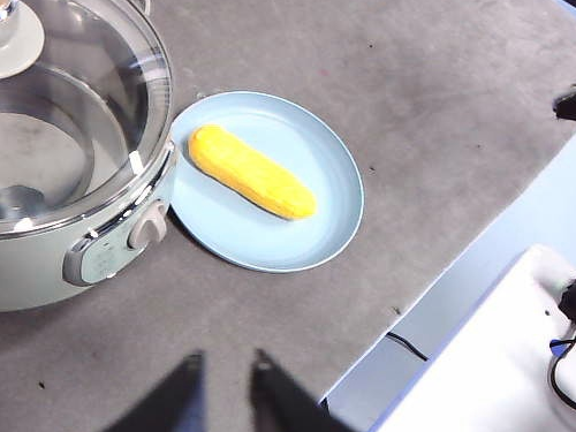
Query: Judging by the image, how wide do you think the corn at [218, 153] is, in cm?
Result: 4.2 centimetres
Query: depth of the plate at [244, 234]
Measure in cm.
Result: 47.8 centimetres
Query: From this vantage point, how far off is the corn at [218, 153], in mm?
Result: 476 millimetres
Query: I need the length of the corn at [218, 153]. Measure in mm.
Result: 135 millimetres
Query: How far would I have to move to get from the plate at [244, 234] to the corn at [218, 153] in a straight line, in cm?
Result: 7.7 centimetres
